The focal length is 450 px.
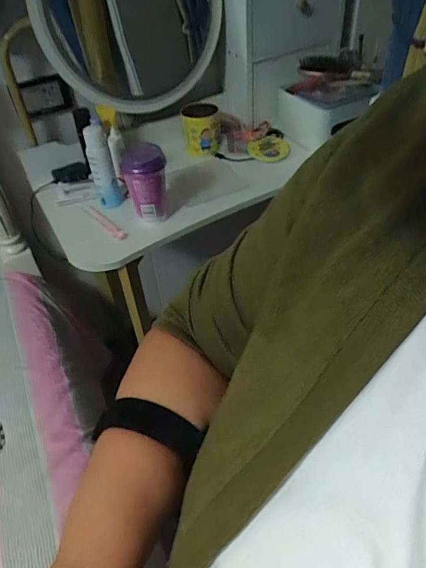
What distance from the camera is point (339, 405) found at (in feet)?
0.613

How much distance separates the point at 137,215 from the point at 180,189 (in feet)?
0.439

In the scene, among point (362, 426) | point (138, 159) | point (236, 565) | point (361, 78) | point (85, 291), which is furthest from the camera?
point (85, 291)

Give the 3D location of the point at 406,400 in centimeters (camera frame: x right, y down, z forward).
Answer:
(7.4, 4.4, 17.0)

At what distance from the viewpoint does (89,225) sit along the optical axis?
865 mm

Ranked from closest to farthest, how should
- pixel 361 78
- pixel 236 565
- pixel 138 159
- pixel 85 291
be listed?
1. pixel 236 565
2. pixel 138 159
3. pixel 361 78
4. pixel 85 291

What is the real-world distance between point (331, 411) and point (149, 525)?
5.42 inches

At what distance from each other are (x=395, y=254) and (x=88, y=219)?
0.765 metres

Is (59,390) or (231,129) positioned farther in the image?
(231,129)

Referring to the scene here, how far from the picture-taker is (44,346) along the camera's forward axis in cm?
92.2

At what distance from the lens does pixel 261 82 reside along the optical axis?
1090 mm

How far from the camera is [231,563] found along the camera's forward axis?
20.8cm

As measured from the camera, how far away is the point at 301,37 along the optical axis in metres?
1.081

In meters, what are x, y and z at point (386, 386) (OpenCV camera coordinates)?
(0.068, 0.040, 0.174)

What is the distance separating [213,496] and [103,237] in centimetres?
68.3

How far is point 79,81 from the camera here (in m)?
0.820

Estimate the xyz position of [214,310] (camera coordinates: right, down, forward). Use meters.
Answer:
(0.001, 0.018, 0.302)

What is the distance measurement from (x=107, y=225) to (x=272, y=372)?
0.686 m

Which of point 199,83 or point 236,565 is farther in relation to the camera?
point 199,83

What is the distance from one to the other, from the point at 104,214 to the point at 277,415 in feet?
2.410

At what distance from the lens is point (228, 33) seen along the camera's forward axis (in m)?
1.091

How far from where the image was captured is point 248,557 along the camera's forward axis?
20.4 centimetres

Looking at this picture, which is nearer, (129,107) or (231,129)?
(129,107)
